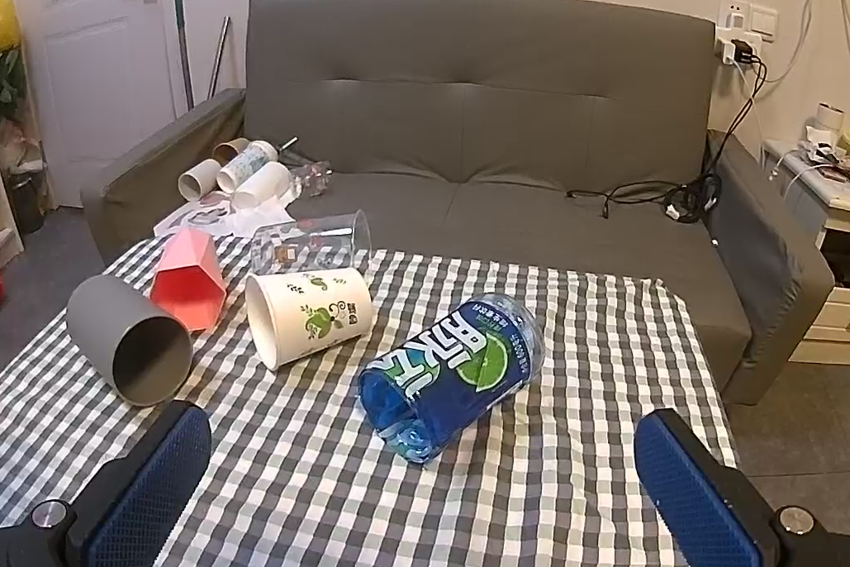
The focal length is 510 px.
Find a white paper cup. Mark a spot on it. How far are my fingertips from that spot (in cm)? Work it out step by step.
Where the fingertips would meet: at (429, 401), depth ≈ 12.9 cm
White paper cup: at (299, 315), depth ≈ 34.4 cm
Forward = object depth - fingertip depth = 34.4 - 12.9 = 21.5 cm
Right of the fingertips ≈ -8.8 cm
Down from the fingertips ≈ 0.1 cm
Total distance = sqrt(forward^2 + right^2 + down^2) = sqrt(21.5^2 + (-8.8)^2 + 0.1^2) = 23.2 cm
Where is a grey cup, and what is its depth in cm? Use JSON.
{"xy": [97, 315], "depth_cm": 31.0}
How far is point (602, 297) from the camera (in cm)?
44.1
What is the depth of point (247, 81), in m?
1.241
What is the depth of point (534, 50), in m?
1.072
